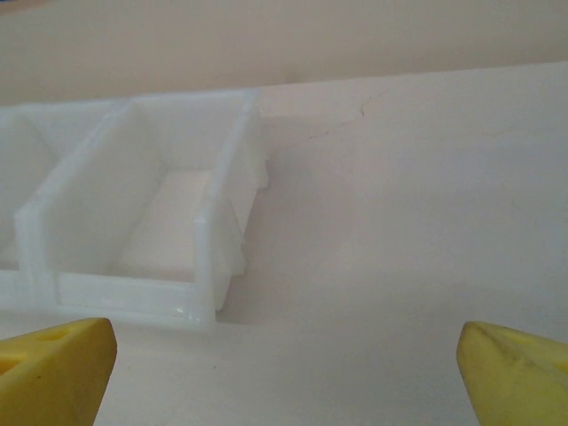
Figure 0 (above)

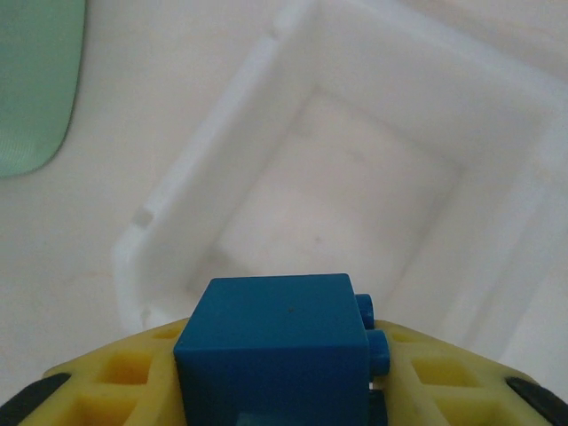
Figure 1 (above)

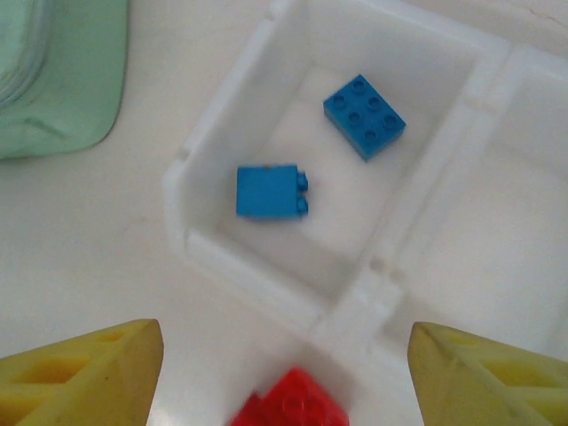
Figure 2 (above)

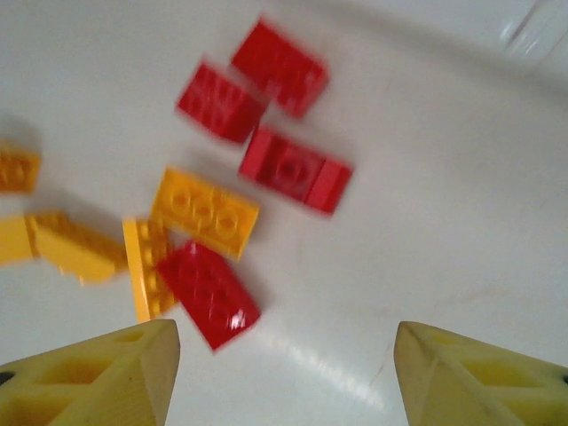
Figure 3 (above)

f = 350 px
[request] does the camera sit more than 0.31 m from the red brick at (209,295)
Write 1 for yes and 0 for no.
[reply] 0
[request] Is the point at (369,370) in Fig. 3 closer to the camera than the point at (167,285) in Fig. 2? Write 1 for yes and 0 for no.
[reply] 1
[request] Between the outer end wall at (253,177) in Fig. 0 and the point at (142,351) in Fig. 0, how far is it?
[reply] 0.148 m
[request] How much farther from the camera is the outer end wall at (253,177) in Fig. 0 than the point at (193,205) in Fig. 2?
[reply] 0.077 m
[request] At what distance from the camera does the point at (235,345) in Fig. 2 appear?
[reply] 0.240 m
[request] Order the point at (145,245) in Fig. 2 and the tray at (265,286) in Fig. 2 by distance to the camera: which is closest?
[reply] the tray at (265,286) in Fig. 2
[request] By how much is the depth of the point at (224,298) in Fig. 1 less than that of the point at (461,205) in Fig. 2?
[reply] 0.141 m
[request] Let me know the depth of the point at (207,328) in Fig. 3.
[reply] 0.208 m
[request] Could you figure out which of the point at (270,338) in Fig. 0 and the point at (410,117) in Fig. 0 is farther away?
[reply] the point at (410,117) in Fig. 0
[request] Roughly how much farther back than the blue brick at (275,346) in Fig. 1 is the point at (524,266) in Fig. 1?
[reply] 0.047 m
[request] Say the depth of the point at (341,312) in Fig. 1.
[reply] 0.077 m
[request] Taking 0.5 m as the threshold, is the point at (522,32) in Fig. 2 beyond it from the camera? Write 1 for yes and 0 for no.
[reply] 0
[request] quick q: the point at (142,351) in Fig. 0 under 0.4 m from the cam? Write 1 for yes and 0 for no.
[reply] 1
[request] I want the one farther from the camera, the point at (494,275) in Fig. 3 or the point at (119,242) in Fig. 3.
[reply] the point at (119,242) in Fig. 3
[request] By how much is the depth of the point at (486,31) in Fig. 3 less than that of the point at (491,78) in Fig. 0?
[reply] 0.221 m
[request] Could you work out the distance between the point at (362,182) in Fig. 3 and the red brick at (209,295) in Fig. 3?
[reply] 0.113 m
